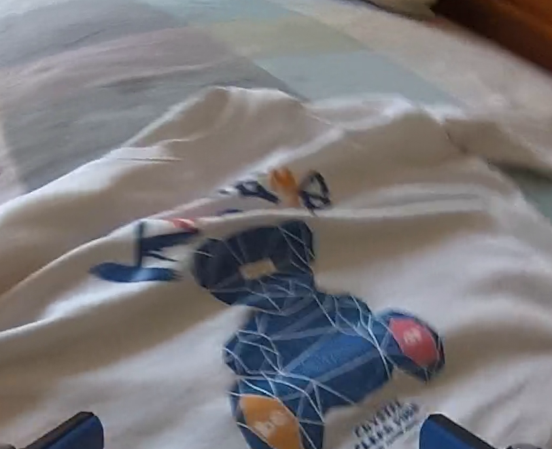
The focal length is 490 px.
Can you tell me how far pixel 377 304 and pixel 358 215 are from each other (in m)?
0.060

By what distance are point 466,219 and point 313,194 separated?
0.099 m

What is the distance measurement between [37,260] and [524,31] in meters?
0.770

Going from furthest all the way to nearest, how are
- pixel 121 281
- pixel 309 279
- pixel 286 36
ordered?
pixel 286 36, pixel 309 279, pixel 121 281

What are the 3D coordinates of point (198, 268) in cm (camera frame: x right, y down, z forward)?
(-3.5, 2.0, 22.0)

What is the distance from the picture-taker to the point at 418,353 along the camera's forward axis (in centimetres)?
20.7

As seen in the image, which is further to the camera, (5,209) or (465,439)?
(5,209)

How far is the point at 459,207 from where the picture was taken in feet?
0.973

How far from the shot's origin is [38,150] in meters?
0.310

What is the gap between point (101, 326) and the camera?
19.0 centimetres

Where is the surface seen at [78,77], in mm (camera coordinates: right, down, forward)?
(-175, -138, 404)

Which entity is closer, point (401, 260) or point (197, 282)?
point (197, 282)

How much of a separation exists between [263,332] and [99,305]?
0.235ft

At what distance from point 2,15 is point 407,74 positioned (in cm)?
56.4

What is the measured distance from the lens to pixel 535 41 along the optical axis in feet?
2.185

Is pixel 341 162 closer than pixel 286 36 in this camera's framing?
Yes

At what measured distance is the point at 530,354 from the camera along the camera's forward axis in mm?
219

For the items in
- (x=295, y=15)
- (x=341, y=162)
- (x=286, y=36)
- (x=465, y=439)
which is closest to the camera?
(x=465, y=439)

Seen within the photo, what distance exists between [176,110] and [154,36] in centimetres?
23.9

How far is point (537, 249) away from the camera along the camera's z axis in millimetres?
282

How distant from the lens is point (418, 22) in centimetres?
68.7

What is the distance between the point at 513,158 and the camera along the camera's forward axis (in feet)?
1.169

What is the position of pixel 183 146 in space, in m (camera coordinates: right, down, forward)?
(-0.055, -0.048, 0.289)
